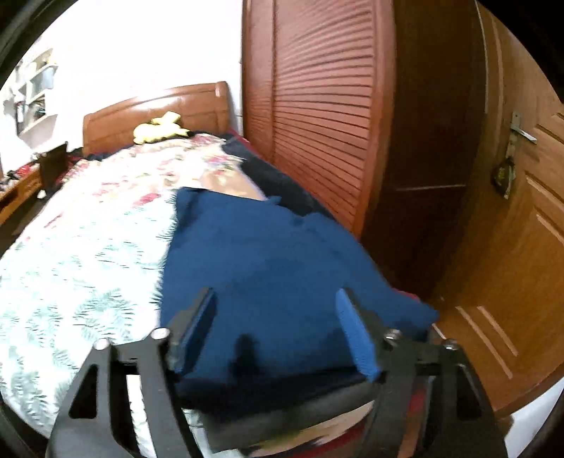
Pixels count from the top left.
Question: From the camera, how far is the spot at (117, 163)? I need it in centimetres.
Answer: roughly 118.8 centimeters

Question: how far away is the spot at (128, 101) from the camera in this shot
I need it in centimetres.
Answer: roughly 131.6 centimeters

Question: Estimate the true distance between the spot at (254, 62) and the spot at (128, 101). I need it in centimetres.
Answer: roughly 122.7 centimeters

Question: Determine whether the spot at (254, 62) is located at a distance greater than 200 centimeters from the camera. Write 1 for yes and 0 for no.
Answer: 0

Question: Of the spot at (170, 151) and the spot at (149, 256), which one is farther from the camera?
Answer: the spot at (170, 151)

